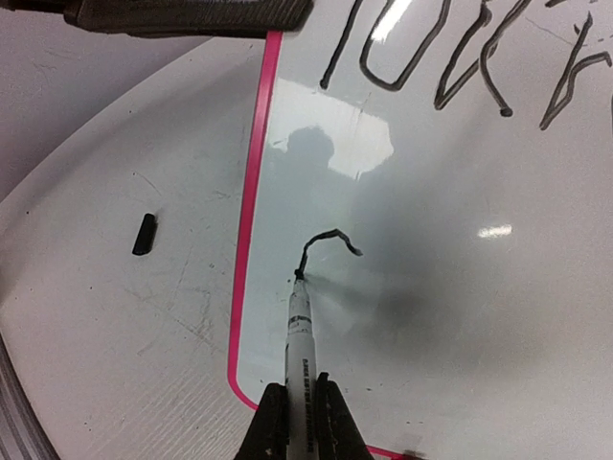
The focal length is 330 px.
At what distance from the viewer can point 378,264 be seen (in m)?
0.125

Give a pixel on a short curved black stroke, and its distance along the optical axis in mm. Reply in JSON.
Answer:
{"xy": [322, 236], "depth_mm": 128}

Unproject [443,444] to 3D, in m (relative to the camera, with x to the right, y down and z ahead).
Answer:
(0.083, 0.122, 0.150)

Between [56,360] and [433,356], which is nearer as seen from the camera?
[433,356]

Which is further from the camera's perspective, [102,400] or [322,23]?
[102,400]

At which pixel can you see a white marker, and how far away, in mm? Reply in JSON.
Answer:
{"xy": [300, 355], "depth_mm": 97}

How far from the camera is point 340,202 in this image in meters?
0.121

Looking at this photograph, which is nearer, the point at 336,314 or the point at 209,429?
the point at 336,314

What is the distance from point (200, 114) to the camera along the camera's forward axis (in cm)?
37.5

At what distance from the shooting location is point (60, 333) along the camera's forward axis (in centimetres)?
24.5

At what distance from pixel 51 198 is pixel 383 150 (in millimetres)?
406

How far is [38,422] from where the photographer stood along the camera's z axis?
20.0cm

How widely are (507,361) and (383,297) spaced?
0.068 meters

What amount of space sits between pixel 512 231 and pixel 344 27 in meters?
0.093

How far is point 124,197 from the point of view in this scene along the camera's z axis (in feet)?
1.043

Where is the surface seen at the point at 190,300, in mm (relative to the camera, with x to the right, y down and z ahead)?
(-89, 56, 257)

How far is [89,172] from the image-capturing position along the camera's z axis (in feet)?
1.133

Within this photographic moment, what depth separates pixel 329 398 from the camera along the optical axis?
8.0 centimetres

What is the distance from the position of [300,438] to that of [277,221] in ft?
0.273
